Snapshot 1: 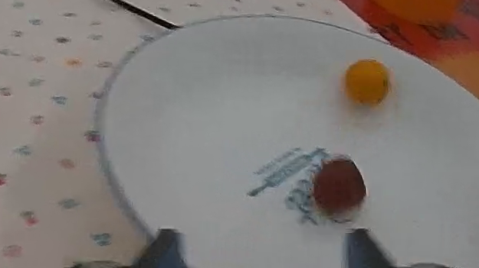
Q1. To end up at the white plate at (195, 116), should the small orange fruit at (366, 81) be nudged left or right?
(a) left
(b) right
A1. (a) left

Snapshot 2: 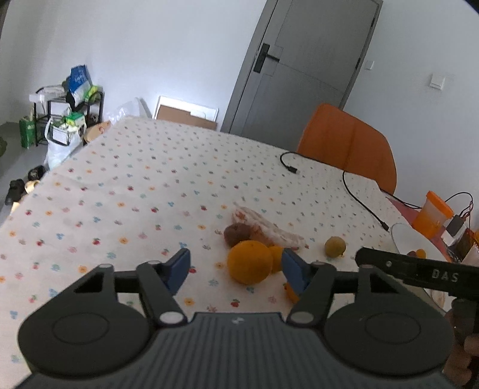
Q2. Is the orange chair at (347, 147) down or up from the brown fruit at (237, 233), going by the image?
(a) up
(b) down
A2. (a) up

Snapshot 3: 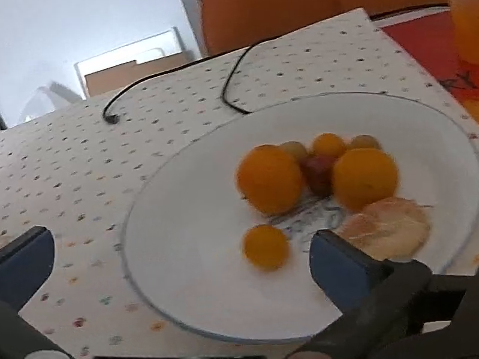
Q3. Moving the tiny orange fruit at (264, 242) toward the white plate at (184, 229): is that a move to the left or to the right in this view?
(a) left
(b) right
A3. (a) left

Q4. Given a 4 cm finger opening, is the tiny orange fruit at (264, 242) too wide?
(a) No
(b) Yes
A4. (a) No

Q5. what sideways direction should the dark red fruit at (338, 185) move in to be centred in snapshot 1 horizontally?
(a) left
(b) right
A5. (a) left

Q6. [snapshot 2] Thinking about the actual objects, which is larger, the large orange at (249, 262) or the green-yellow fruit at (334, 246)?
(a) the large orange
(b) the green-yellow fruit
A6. (a) the large orange

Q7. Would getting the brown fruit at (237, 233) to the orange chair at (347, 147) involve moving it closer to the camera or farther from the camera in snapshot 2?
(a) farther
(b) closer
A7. (a) farther

